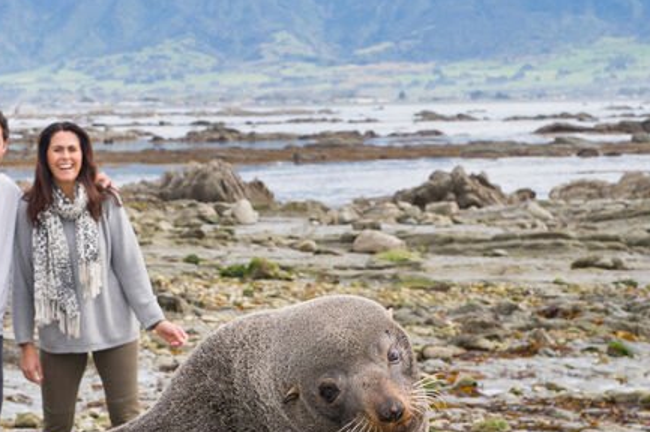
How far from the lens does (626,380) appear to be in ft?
49.1

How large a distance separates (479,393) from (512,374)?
4.12ft

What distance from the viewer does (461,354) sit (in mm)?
16330

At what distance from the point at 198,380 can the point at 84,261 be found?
1.99m

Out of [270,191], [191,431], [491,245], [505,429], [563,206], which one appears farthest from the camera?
[270,191]

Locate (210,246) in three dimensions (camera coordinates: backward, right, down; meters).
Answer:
(-29.59, -2.77, 0.75)

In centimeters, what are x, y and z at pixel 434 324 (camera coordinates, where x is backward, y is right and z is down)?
(-1852, 163, 163)

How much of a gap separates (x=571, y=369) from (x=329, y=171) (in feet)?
152

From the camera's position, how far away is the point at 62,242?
7.30m

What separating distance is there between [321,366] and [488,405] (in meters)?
8.40

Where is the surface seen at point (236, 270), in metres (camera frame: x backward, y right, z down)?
(-23.63, -1.72, 1.06)

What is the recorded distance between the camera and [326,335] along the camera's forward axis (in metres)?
5.45

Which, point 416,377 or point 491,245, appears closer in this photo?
point 416,377

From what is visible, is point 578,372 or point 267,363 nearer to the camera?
point 267,363

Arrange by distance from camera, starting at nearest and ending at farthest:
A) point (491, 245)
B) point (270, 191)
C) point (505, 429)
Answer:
point (505, 429) → point (491, 245) → point (270, 191)

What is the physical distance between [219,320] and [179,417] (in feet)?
41.8

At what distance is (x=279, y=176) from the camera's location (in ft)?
193

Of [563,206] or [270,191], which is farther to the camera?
[270,191]

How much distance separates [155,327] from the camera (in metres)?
7.63

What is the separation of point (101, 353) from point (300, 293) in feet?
44.6

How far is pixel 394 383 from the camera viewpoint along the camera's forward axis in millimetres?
5423

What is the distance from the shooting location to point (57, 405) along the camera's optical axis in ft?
24.7

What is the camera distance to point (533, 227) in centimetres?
3273
